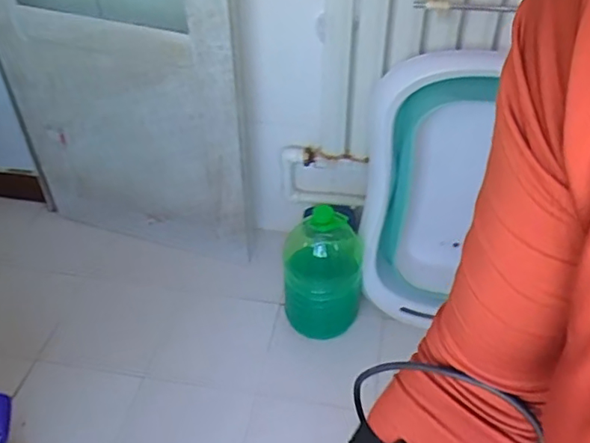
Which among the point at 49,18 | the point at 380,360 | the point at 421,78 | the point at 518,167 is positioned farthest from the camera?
the point at 380,360

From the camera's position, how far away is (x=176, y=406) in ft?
4.38

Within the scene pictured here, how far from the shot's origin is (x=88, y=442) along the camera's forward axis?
4.167 feet

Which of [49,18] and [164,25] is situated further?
[49,18]

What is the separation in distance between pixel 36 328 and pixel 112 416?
0.57 metres

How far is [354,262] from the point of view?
1345mm

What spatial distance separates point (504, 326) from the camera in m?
0.27

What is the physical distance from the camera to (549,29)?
0.680 feet

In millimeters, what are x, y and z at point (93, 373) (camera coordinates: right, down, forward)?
(-492, 370, 1382)

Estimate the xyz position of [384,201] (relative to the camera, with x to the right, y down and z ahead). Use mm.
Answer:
(222, -49, 1373)

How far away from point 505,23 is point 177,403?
1.16 metres

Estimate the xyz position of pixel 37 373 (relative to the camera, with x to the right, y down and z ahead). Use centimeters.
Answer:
(-61.7, 36.5, 136.0)

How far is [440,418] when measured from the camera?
1.048 ft

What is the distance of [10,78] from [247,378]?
947mm

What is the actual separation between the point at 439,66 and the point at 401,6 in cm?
16.7

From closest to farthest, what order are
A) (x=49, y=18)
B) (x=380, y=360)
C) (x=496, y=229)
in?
(x=496, y=229) → (x=49, y=18) → (x=380, y=360)

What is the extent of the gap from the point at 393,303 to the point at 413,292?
60 millimetres

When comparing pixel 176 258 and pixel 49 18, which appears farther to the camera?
pixel 176 258

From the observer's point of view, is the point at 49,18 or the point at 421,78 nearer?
the point at 421,78

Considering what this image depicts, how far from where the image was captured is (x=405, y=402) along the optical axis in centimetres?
33.4

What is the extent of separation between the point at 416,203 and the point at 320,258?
0.28 meters

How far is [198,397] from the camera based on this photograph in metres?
1.35

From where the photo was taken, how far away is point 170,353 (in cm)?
143.0
